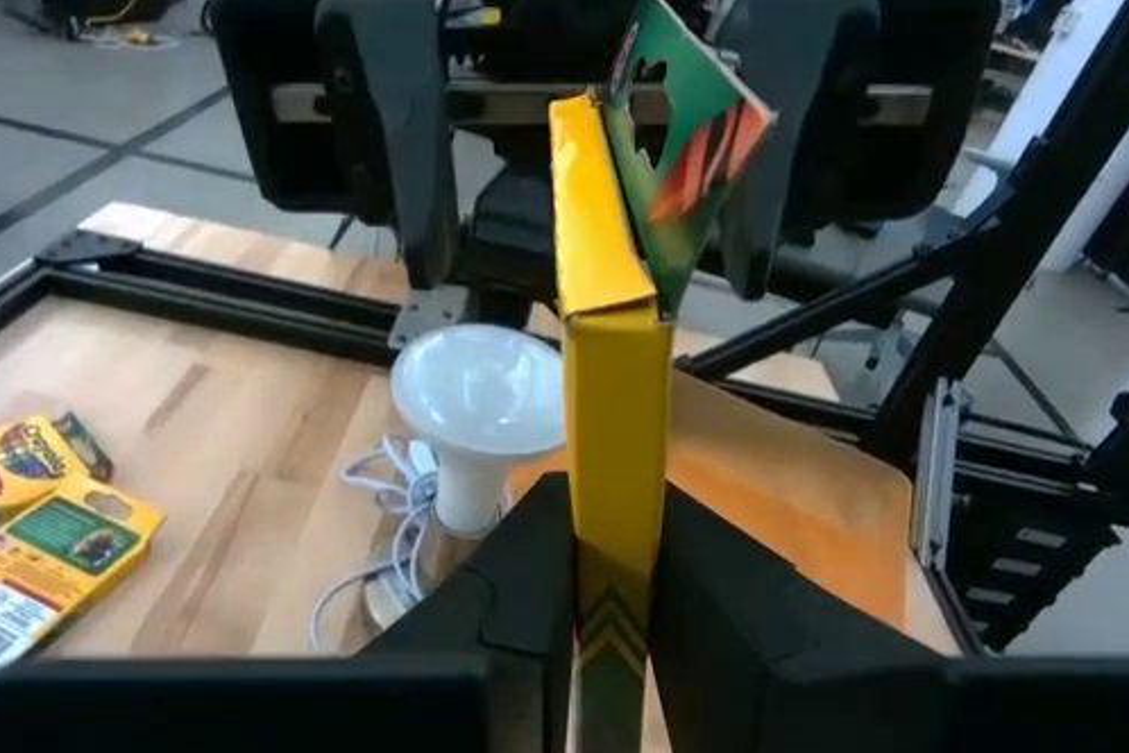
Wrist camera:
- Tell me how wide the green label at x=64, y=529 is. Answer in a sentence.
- My estimate is 3 centimeters.
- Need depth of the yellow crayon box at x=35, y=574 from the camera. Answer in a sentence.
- Its depth is about 38 centimeters.
